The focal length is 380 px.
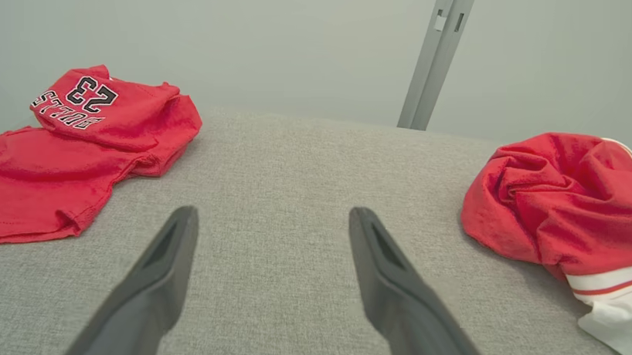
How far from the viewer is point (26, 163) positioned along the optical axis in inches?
10.00

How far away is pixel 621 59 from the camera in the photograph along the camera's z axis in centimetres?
74.8

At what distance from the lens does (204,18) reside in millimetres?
673

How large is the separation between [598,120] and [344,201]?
2.337 feet

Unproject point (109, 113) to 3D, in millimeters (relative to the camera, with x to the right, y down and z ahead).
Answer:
(-176, -55, 305)

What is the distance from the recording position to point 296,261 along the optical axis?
0.260 m

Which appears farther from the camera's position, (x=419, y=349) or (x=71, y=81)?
(x=71, y=81)

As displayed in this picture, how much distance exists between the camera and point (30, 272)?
20.8cm

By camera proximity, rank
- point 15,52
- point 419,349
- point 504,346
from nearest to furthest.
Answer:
1. point 419,349
2. point 504,346
3. point 15,52

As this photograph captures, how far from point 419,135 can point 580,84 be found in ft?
1.558

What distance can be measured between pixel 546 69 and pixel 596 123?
16.4 centimetres

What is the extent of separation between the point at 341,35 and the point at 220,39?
22.2 cm

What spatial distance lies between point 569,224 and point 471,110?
54.6cm

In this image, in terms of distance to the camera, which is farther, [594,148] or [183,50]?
[183,50]

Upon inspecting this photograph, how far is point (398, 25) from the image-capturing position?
713 millimetres

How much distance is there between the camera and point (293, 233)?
284 mm

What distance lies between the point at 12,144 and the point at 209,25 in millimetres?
493

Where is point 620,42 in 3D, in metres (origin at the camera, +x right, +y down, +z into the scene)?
(0.533, -0.236, 0.734)

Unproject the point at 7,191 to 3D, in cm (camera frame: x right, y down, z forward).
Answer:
(-22.1, 0.9, 24.0)

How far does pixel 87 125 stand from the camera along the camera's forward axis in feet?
0.946

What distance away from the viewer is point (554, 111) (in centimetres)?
79.0

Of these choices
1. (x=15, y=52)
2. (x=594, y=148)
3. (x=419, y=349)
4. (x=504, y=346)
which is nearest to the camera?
(x=419, y=349)
